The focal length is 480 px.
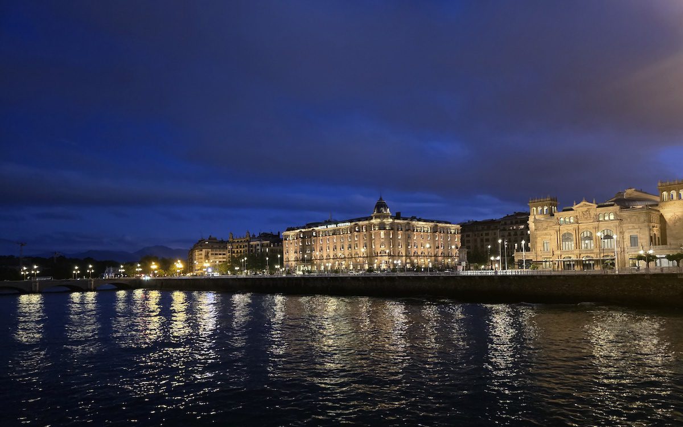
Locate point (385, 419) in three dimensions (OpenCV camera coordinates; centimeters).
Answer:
(211, 986, 2294)

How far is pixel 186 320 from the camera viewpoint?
6612 cm

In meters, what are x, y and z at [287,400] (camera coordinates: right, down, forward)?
(-3.00, 10.32, 26.42)

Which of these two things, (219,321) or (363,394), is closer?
(363,394)

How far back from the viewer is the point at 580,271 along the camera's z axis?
79.8m

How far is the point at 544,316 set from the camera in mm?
59344

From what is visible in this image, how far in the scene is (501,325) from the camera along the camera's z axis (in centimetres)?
5206

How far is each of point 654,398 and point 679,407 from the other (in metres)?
1.47

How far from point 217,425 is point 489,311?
5201cm

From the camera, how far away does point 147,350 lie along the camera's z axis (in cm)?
4272

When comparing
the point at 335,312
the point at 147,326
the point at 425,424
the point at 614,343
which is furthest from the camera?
the point at 335,312

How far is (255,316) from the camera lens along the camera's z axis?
223ft

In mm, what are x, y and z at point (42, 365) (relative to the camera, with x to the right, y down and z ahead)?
(-23233, 11782, 37188)

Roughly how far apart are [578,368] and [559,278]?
51.8 metres

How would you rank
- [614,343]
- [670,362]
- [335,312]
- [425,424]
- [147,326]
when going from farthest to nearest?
[335,312] > [147,326] > [614,343] > [670,362] > [425,424]

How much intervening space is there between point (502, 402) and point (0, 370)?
3548 cm

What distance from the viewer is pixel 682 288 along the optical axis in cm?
6650

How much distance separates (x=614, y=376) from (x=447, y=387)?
10770 mm

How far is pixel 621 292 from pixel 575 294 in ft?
21.4

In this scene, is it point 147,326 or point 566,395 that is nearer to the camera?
point 566,395

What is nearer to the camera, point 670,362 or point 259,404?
point 259,404

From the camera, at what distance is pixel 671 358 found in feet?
111

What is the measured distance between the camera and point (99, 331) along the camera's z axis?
56.3 metres
